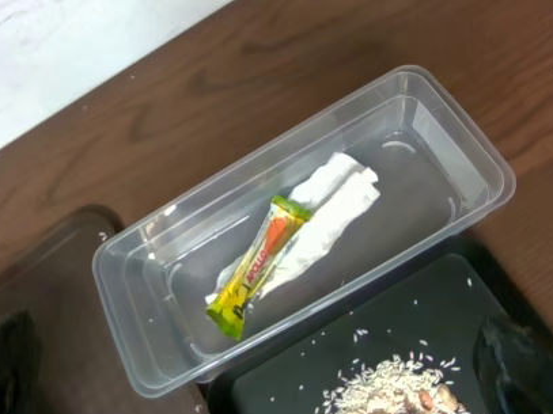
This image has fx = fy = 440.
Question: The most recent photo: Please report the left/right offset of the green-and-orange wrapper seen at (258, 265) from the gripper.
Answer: 0.5cm to the right

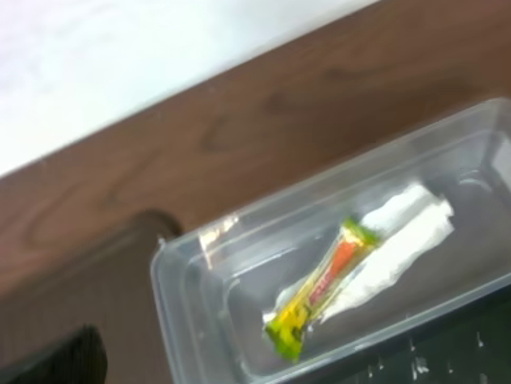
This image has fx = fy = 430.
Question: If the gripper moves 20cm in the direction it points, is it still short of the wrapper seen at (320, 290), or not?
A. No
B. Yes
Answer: B

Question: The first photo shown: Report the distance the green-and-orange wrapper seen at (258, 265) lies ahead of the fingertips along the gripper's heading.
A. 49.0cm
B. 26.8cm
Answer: B

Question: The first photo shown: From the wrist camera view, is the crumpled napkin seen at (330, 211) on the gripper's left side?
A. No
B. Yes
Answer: A

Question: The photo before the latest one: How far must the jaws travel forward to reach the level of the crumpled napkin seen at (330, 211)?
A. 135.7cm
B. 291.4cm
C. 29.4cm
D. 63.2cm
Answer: C

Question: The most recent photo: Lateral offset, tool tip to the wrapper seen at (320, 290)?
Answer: 0.8cm to the right

